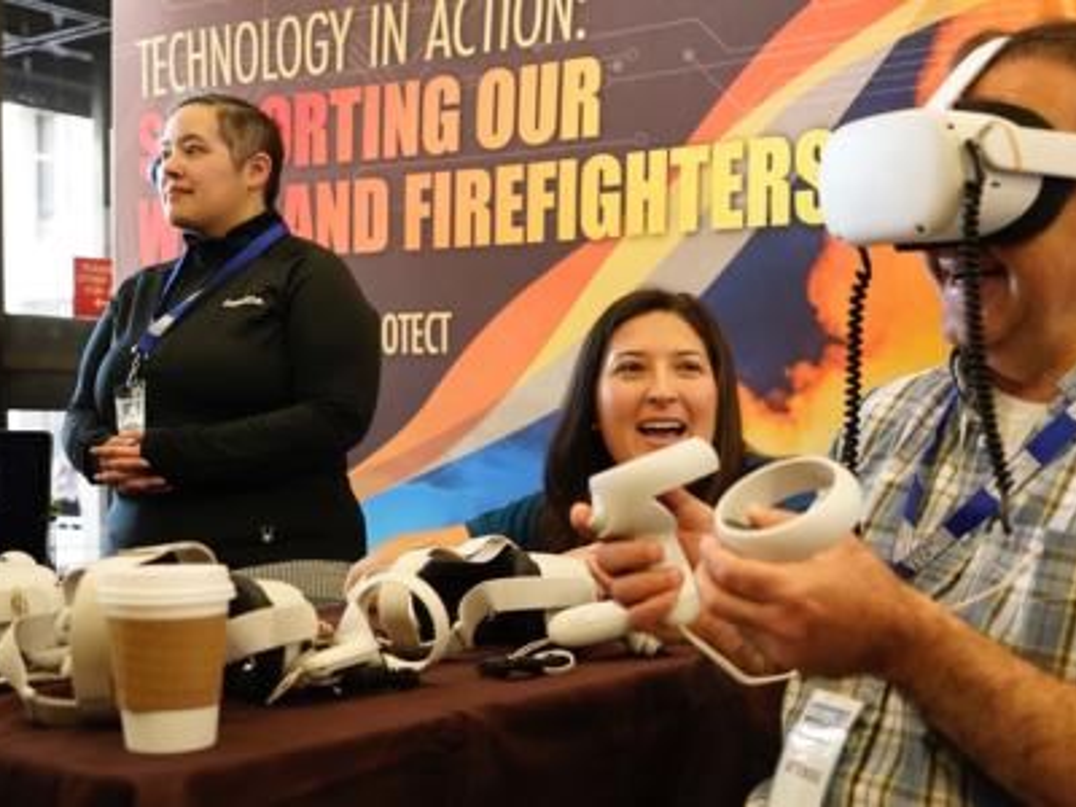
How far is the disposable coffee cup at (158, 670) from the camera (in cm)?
103.4
